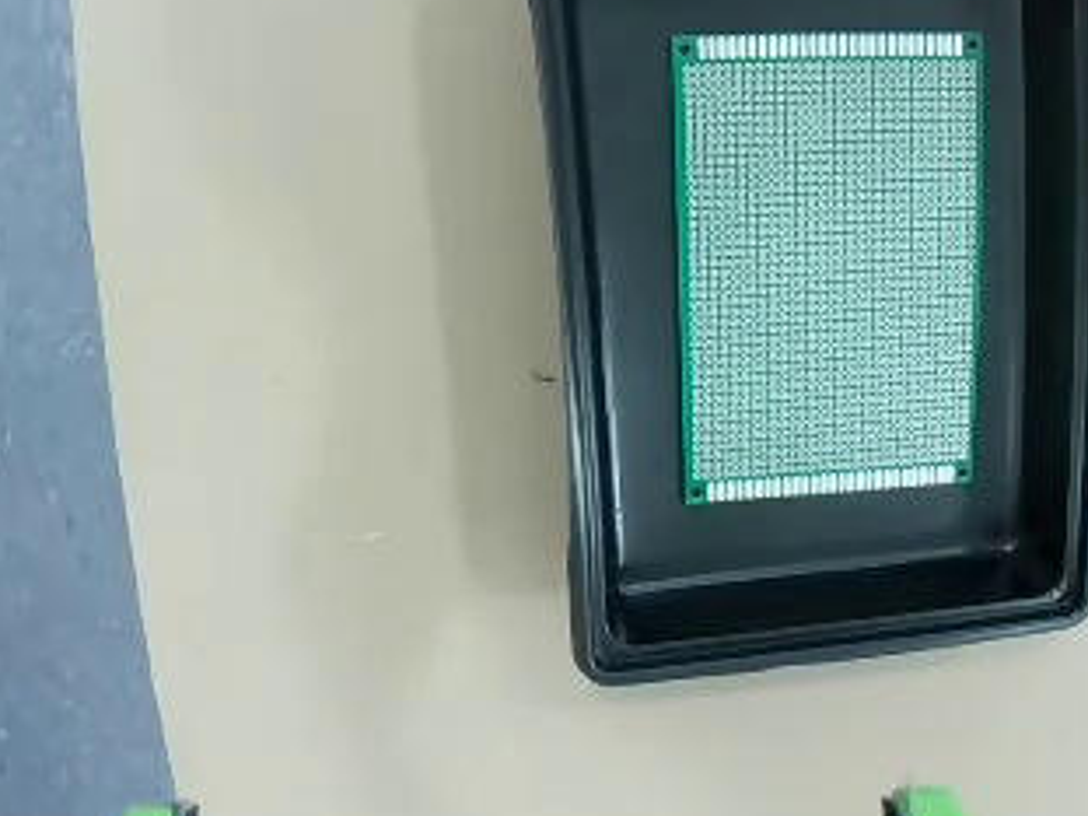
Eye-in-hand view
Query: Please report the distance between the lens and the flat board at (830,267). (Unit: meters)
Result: About 0.312 m
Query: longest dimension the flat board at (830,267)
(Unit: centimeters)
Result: About 11.9 cm
